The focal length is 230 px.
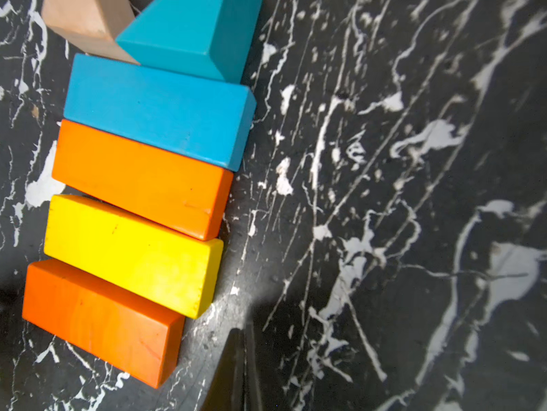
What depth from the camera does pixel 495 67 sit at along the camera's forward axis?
88 mm

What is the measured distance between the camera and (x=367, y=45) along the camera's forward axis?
9.4 centimetres

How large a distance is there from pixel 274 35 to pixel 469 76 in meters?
0.07

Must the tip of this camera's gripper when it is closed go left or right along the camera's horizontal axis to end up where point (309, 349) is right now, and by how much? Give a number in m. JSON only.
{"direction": "right", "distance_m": 0.026}

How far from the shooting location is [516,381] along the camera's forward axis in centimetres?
8.7

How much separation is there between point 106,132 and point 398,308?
14.1 cm

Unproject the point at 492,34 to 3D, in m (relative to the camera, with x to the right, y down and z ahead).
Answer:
(0.073, -0.054, 0.088)

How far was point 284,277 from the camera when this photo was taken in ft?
0.33

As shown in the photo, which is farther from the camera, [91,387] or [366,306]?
[91,387]

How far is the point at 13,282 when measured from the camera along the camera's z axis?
12.6cm

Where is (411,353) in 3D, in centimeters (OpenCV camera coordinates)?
(5.1, 5.1, 9.2)

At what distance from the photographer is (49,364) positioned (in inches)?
4.76

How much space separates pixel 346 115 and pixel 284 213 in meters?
0.04

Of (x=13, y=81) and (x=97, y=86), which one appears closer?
(x=97, y=86)

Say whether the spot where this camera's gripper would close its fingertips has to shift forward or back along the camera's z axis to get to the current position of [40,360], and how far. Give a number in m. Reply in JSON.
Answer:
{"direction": "forward", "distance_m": 0.028}

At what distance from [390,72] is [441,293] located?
78 millimetres

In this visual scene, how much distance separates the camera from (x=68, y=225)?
0.326ft

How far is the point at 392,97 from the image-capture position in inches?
3.66

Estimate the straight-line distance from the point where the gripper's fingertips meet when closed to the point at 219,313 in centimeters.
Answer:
1.9

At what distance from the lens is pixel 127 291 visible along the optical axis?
0.332 feet

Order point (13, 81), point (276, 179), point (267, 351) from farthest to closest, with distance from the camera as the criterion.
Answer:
point (13, 81) → point (276, 179) → point (267, 351)

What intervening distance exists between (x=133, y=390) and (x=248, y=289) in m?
0.08

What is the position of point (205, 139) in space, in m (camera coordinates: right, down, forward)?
(-0.028, -0.025, 0.090)

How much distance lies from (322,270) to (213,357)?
2.51 inches

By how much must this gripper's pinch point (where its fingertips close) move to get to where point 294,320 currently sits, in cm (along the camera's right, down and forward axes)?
(2.0, -0.6, 0.5)

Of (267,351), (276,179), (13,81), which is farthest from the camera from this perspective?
(13,81)
